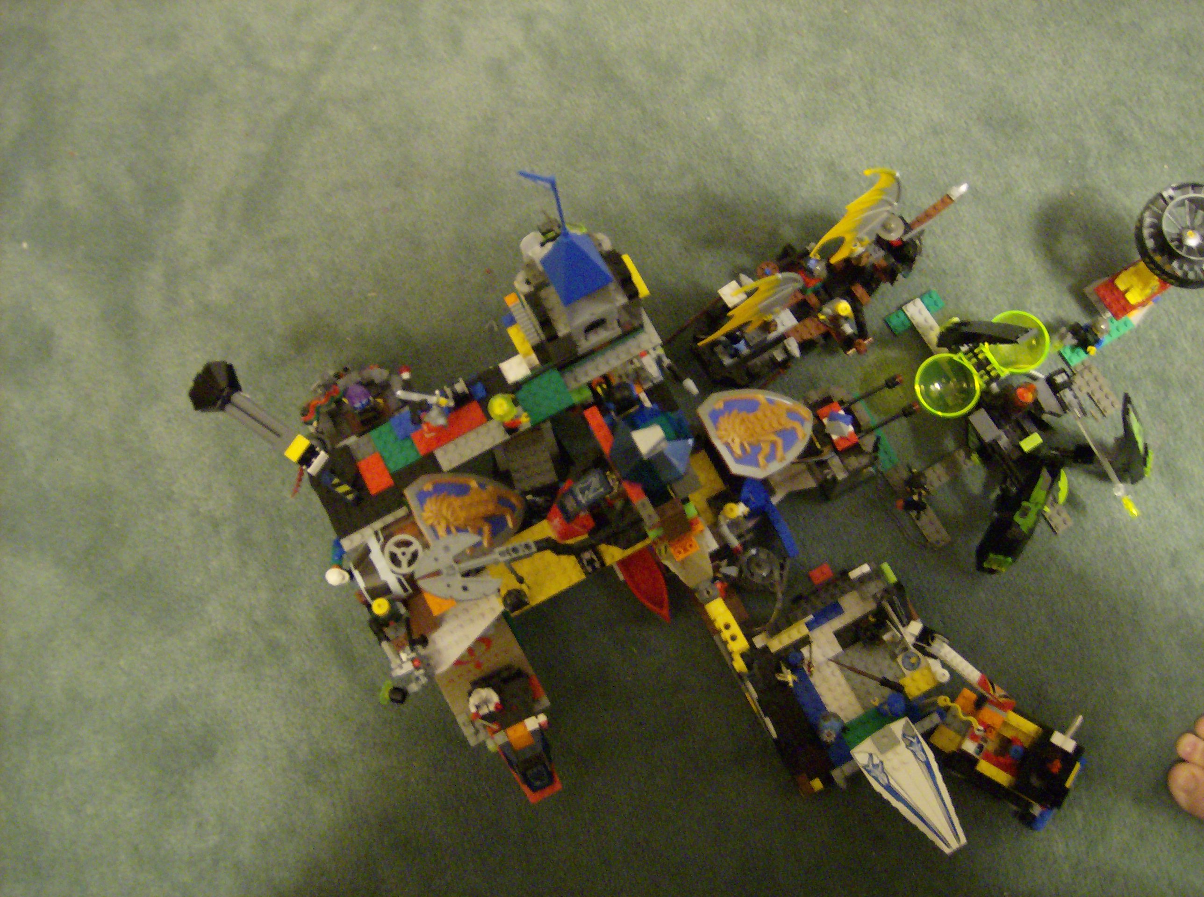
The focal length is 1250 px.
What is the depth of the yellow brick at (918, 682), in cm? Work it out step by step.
Opposite edges: (904, 690), (934, 675)
Real size ≈ 2.5 cm
Size in the image = √((934 - 904)² + (690 - 675)²) = 34 px
Depth = focal length · real size / size in the image = 1250 · 2.5 / 34 = 91.9 cm
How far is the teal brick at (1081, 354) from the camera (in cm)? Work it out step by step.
Opposite edges: (1063, 360), (1129, 318)
Real size ≈ 6.4 cm
Size in the image = √((1129 - 1063)² + (360 - 318)²) = 78 px
Depth = focal length · real size / size in the image = 1250 · 6.4 / 78 = 102.6 cm
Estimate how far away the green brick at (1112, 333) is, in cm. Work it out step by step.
Opposite edges: (1062, 358), (1127, 316)
Real size ≈ 6.3 cm
Size in the image = √((1127 - 1062)² + (358 - 316)²) = 77 px
Depth = focal length · real size / size in the image = 1250 · 6.3 / 77 = 102.3 cm
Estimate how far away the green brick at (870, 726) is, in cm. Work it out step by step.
Opposite edges: (847, 748), (895, 716)
Real size ≈ 4.4 cm
Size in the image = √((895 - 847)² + (748 - 716)²) = 58 px
Depth = focal length · real size / size in the image = 1250 · 4.4 / 58 = 94.8 cm
